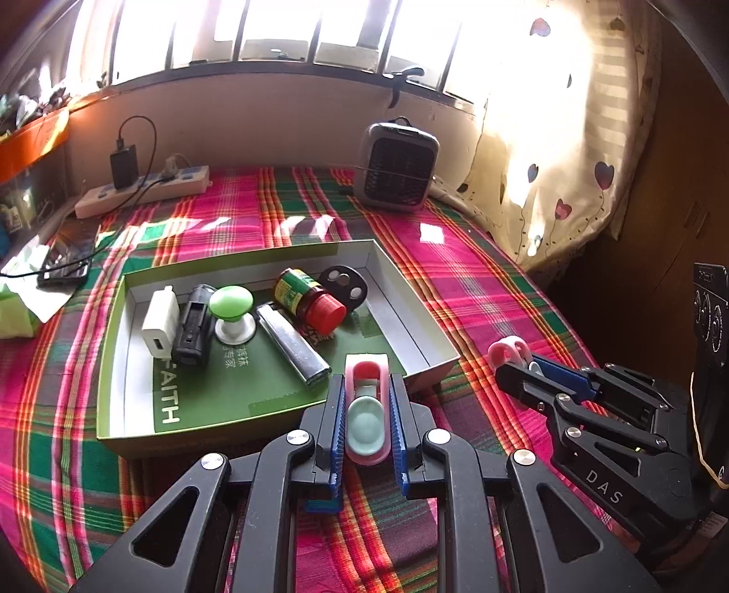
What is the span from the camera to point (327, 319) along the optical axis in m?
0.20

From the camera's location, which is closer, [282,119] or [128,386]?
[128,386]

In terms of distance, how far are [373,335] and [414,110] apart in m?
0.51

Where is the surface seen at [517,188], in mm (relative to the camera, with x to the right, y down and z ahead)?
(329, -260, 494)

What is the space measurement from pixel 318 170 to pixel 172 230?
323 mm

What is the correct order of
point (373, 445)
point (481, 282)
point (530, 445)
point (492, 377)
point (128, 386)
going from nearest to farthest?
1. point (373, 445)
2. point (128, 386)
3. point (530, 445)
4. point (492, 377)
5. point (481, 282)

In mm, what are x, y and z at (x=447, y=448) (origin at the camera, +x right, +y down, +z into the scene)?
(24, 39, 70)

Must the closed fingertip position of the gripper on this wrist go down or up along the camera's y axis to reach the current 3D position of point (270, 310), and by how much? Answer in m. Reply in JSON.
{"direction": "up", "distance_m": 0.034}

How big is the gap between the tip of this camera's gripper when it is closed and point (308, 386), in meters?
0.07

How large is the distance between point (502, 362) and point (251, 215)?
33.6cm

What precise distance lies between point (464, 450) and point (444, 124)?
0.65 meters

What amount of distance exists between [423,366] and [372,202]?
0.28m

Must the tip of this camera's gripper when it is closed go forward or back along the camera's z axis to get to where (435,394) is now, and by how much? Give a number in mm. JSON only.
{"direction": "forward", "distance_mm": 75}

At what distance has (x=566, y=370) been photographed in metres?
0.14

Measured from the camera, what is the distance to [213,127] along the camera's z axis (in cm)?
38.9

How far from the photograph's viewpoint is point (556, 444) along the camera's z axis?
91 mm

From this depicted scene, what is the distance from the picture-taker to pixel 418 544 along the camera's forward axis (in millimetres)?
124

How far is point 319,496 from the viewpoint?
0.06 m

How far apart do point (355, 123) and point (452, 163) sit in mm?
253

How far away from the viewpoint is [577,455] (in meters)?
0.07

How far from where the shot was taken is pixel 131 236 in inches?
10.22

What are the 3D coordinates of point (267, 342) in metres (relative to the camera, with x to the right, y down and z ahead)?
(-0.074, 0.025, 0.205)

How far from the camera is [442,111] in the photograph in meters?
0.48

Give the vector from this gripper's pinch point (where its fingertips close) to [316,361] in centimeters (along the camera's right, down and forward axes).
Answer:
(-3.3, 0.1, 6.1)

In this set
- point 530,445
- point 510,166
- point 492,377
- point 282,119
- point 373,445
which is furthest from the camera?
point 510,166

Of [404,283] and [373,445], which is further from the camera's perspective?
[404,283]

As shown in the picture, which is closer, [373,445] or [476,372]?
[373,445]
